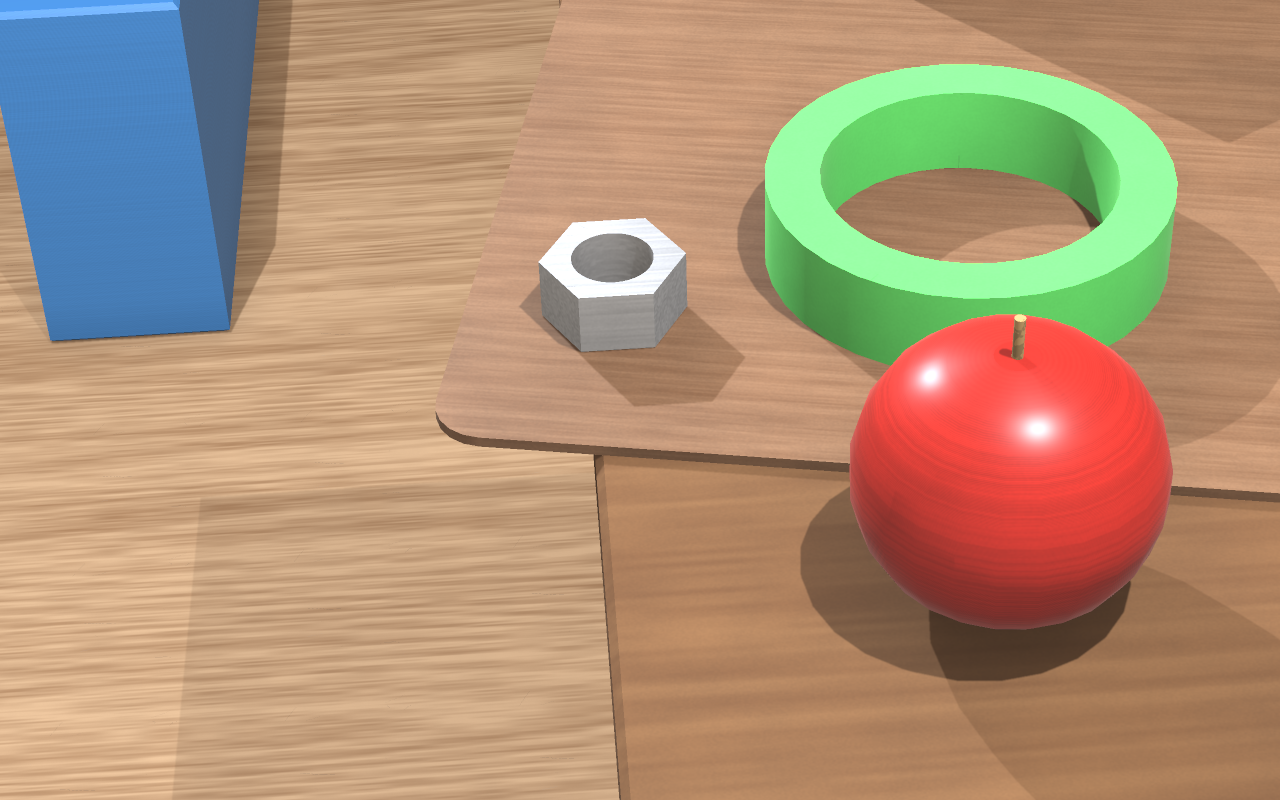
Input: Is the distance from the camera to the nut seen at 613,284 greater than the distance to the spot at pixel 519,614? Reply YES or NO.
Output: NO
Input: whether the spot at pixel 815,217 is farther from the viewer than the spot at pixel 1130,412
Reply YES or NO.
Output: YES
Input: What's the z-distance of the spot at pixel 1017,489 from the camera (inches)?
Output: 22.1 in
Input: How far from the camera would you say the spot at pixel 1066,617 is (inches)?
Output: 23.0 in
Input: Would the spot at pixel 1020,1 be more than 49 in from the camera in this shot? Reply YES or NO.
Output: NO
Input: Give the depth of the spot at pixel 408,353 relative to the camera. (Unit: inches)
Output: 80.3 in
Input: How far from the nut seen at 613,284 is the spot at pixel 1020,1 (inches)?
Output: 7.8 in
